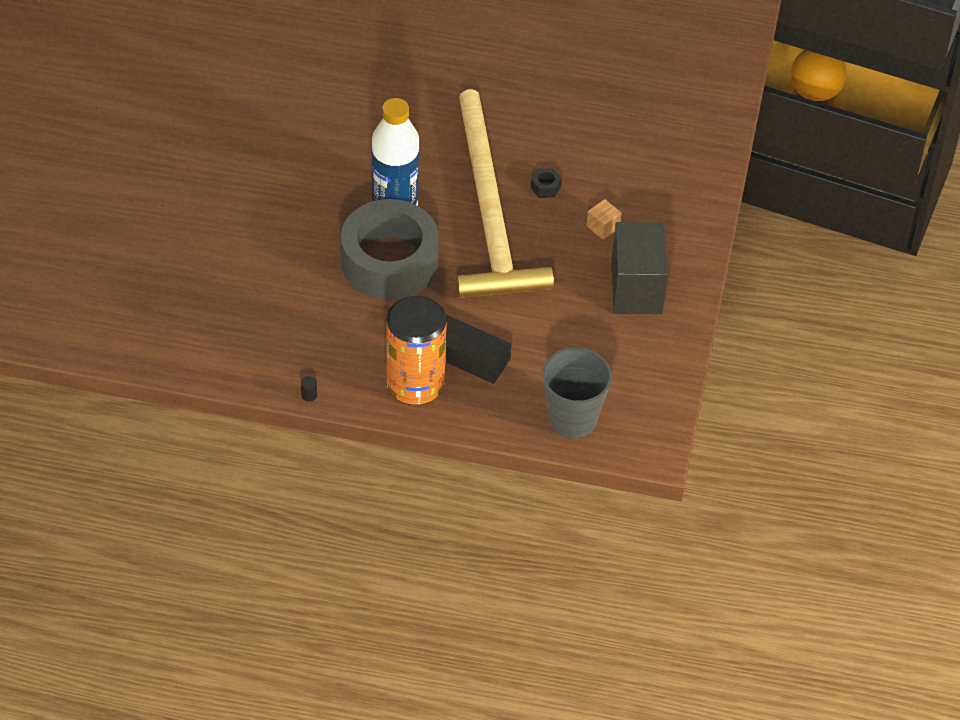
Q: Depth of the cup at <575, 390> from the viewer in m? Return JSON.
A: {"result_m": 3.11}
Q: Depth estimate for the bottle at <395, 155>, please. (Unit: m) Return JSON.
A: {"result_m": 3.18}
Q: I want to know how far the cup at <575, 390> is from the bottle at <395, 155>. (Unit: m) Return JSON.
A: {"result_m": 0.35}
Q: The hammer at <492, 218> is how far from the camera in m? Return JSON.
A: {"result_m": 3.25}
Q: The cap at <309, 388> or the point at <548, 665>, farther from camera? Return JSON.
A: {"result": "point at <548, 665>"}
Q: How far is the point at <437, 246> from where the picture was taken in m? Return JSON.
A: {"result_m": 3.20}
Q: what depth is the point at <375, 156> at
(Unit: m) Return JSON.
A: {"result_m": 3.20}
